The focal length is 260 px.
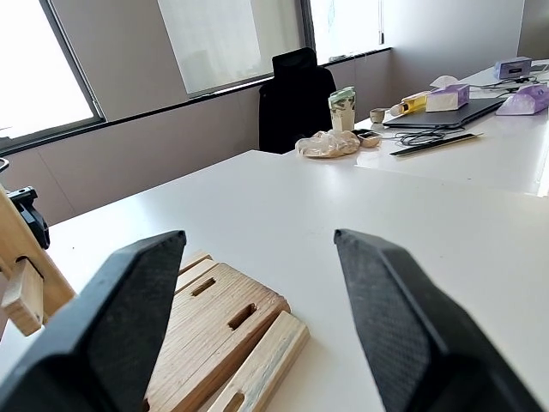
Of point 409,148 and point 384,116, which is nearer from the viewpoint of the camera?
point 409,148

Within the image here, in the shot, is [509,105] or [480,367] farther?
[509,105]

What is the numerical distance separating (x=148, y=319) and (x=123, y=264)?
0.018 meters

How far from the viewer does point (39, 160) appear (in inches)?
43.21

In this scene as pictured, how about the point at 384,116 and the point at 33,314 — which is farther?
the point at 384,116

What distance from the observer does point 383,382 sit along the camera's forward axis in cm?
6.9

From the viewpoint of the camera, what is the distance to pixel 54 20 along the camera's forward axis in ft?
3.485

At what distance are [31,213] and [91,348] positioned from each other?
297mm

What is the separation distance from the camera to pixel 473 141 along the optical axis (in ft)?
2.046

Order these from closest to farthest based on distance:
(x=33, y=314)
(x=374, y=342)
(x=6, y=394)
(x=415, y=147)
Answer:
(x=6, y=394), (x=374, y=342), (x=33, y=314), (x=415, y=147)

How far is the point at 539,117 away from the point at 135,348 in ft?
3.233

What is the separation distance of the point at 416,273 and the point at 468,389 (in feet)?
0.082

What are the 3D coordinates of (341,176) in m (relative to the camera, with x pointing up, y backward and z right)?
(0.106, -0.614, 0.170)

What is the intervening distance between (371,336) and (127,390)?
0.067 metres

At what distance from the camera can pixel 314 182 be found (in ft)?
2.031

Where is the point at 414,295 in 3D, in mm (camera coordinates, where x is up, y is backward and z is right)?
(-17, -60, 33)

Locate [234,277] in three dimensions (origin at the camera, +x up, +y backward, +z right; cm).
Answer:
(-7.1, -32.6, -4.4)

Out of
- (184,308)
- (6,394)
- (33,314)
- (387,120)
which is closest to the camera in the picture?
(6,394)

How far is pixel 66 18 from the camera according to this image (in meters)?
1.023

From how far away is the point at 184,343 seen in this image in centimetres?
25.4

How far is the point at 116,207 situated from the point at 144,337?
836 millimetres

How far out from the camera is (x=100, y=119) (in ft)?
4.072

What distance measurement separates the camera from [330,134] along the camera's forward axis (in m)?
0.802
